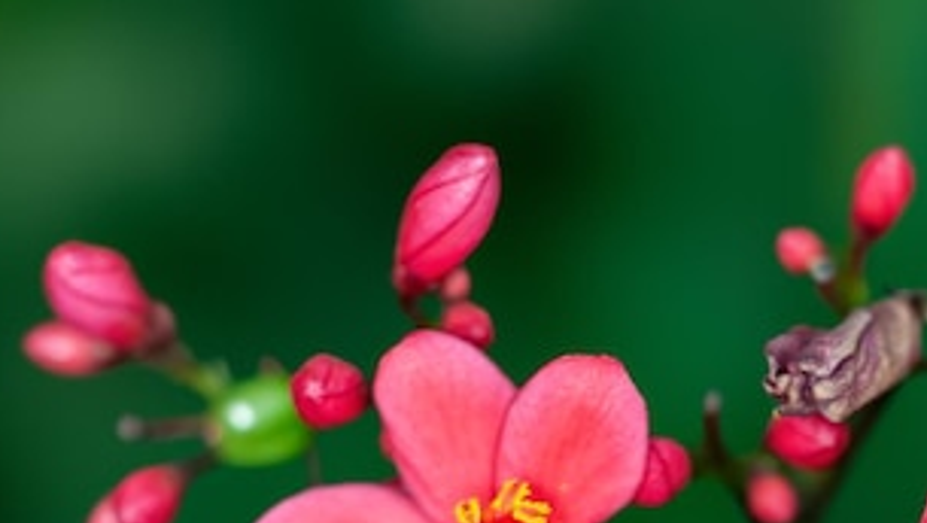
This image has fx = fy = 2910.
1. Can you tell how far the small pink bud on stalk @ 445,217 is from the camera, in inches?
7.1
2. Need depth of the dried brown bud @ 849,357 from the camera. Measure in inches.
6.8
3. The spot at 344,317 is how far from the camera, in inches?
9.0
4. How far away does the spot at 822,190 sit from the point where this was shot, in inches?
9.1
5. Say whether the spot at 1,1 is located less than 6 inches from the camera that shot this.
No.
6. Estimate how far from the lens the spot at 19,74 is. Measure in inches.
8.8
7. Could you work out the distance between the small pink bud on stalk @ 445,217 and the dried brown bud @ 849,357, in inches?
1.1
